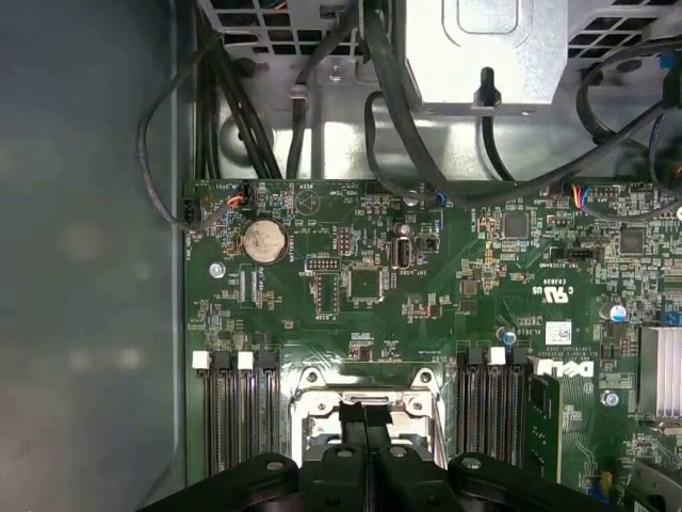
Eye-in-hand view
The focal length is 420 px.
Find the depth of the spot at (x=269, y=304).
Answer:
20.8cm
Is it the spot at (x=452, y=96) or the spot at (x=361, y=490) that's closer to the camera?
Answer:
the spot at (x=361, y=490)
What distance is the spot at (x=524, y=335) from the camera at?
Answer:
20.9cm
